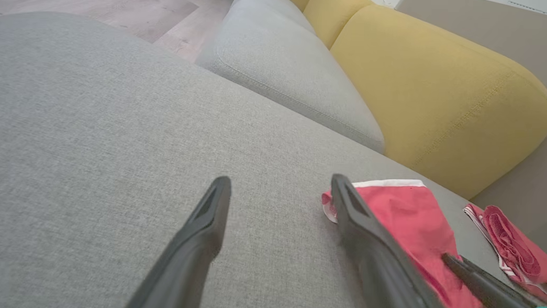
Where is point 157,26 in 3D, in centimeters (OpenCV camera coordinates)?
(-62.9, -69.2, 140.6)

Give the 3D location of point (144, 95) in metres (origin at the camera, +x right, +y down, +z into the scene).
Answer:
(-0.138, -0.062, 0.276)

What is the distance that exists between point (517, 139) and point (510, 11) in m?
0.64

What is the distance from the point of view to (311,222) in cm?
24.6

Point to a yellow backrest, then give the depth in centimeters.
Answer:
(431,82), 73.9 centimeters

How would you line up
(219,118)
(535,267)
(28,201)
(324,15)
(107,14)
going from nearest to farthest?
(28,201) < (219,118) < (535,267) < (107,14) < (324,15)

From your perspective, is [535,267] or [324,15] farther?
[324,15]

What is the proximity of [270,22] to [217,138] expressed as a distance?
90.1 centimetres

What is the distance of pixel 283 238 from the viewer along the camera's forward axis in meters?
0.22

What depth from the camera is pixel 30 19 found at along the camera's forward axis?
0.30m

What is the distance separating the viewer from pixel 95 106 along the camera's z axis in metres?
0.23

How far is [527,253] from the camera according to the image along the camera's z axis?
0.38 m

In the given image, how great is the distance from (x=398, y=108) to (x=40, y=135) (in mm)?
865

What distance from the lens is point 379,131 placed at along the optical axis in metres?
0.76

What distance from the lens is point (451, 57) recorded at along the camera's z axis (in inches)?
28.33

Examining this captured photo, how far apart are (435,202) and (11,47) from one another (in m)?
0.48

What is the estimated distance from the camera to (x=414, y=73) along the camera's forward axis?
2.661ft

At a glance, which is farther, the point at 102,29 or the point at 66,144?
the point at 102,29
